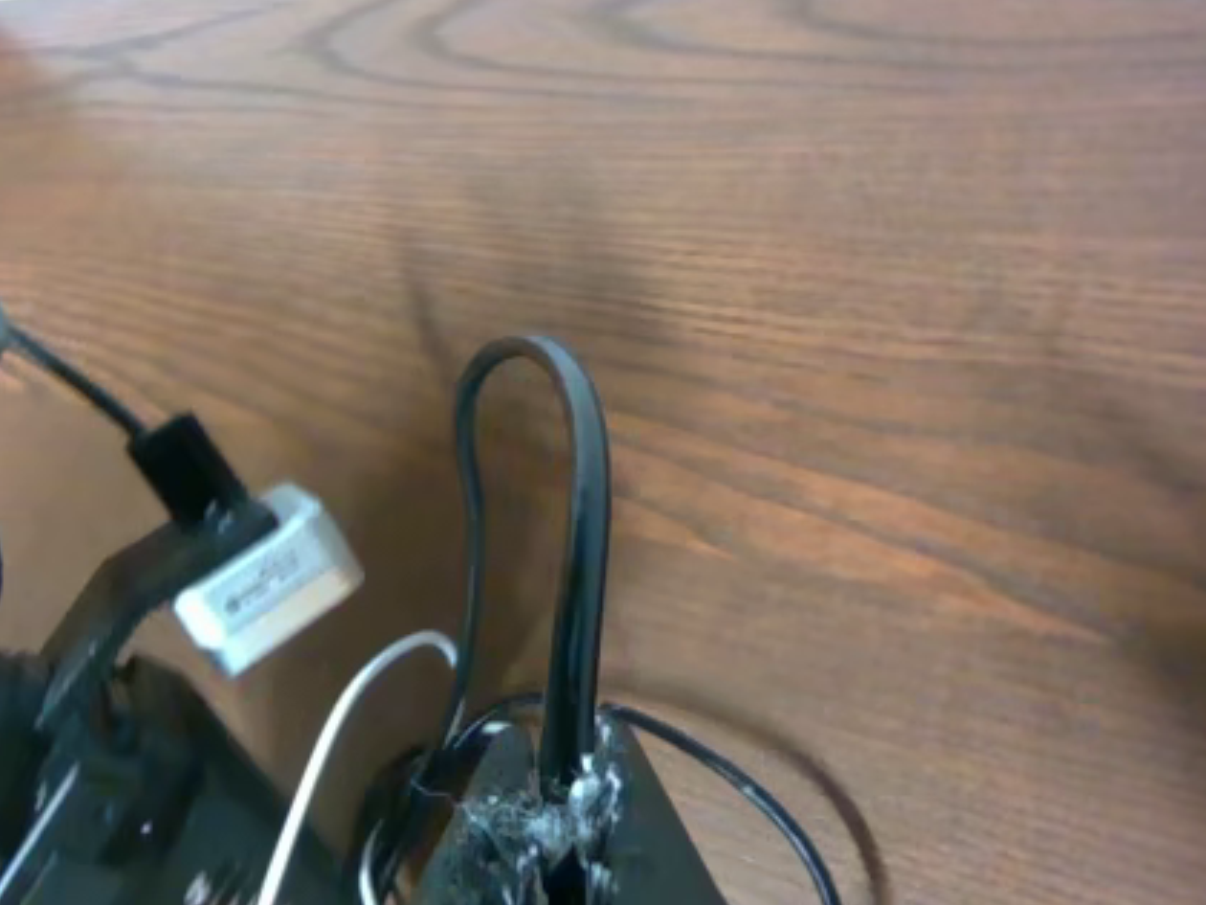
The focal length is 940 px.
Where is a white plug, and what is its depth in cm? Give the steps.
Location: (291, 576)
Edge pixels: (204, 645), (328, 521)
Size in the image = sqrt((328 - 204)**2 + (645 - 521)**2) = 175 px
Actual size ~ 4.1 cm
Distance from the camera = focal length * actual size / size in the image = 940 * 4.1 / 175 = 22.0 cm
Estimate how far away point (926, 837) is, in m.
0.23
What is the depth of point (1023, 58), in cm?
32.4
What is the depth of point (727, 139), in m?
0.37
